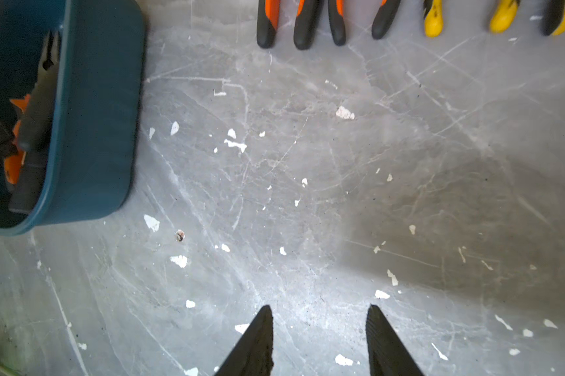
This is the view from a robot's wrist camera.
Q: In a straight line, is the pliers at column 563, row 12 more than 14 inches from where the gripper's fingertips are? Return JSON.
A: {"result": false}
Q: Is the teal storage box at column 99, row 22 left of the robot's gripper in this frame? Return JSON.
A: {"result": true}
